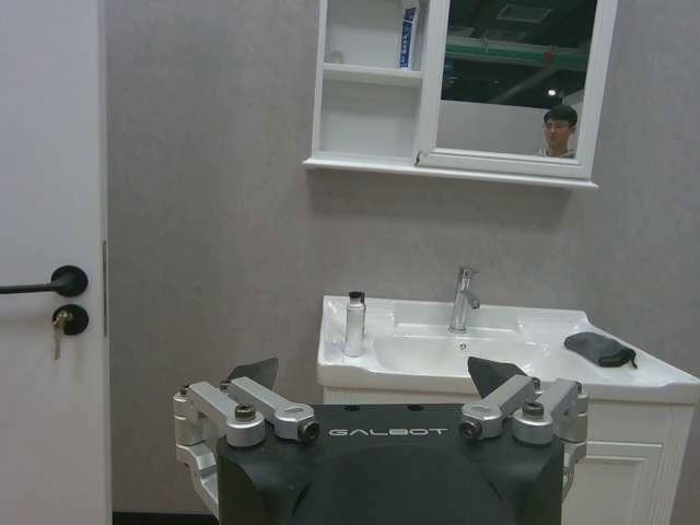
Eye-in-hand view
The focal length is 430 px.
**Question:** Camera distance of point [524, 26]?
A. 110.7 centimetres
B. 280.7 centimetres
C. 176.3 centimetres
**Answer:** A. 110.7 centimetres

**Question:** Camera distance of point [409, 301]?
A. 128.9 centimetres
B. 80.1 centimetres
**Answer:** A. 128.9 centimetres

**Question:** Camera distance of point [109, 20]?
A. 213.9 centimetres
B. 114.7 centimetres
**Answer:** B. 114.7 centimetres

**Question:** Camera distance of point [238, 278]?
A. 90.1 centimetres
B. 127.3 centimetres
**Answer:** B. 127.3 centimetres

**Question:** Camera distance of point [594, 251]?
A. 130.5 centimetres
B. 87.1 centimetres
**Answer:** A. 130.5 centimetres

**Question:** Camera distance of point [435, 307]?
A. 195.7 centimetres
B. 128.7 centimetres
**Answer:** B. 128.7 centimetres

